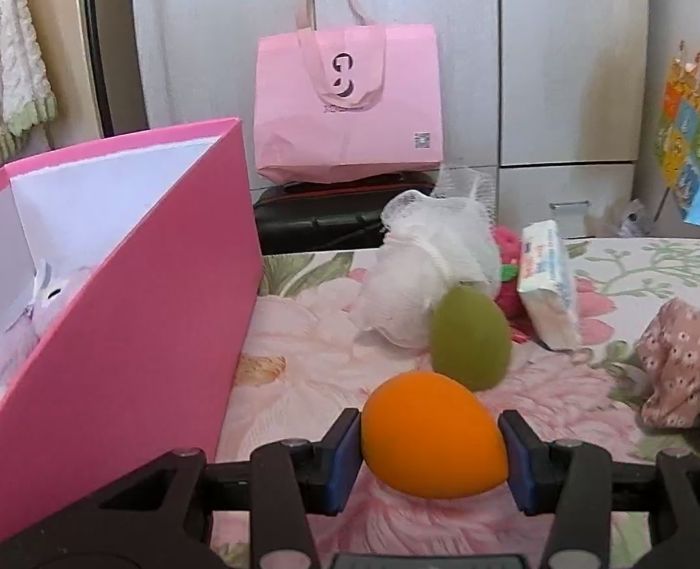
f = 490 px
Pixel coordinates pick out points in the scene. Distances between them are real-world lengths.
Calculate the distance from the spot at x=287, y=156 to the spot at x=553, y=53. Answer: 57.0 cm.
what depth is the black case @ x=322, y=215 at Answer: 80.1 cm.
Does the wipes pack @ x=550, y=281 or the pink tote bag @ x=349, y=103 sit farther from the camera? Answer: The pink tote bag.
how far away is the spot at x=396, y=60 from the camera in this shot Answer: 78.0 cm.
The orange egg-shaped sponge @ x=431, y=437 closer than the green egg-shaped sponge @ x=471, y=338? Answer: Yes.
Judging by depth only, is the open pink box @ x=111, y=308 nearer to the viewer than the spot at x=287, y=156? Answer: Yes.
